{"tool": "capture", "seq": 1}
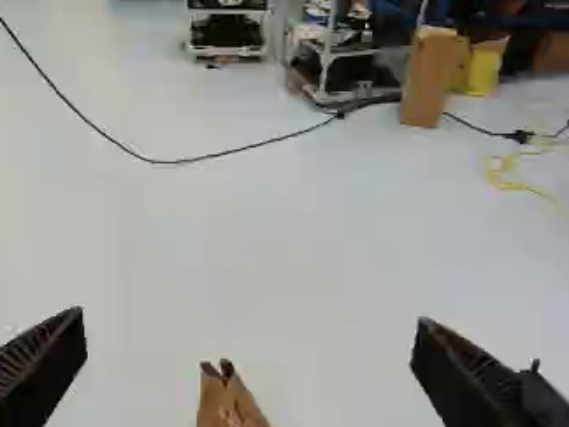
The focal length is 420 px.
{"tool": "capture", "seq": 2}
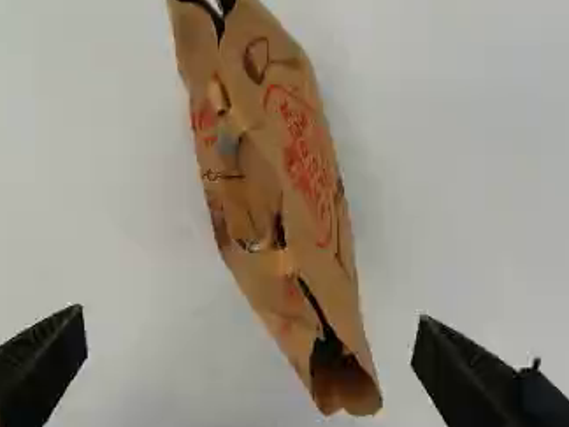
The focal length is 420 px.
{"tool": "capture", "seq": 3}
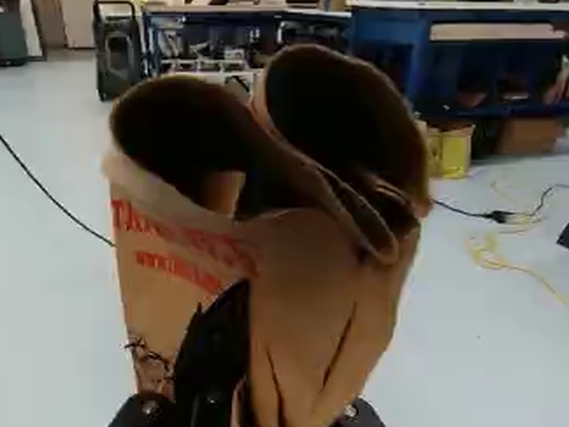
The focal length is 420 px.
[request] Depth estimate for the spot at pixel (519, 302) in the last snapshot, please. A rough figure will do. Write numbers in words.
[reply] sixty-one inches
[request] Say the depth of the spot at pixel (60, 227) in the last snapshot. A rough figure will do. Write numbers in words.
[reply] seventy-one inches
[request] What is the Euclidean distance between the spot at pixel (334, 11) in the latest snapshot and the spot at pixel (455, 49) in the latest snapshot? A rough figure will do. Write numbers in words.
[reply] forty inches
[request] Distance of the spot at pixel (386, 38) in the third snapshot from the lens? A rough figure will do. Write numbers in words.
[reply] eighty-four inches
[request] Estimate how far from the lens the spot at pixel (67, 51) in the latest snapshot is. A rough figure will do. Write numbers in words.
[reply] two hundred thirty-five inches
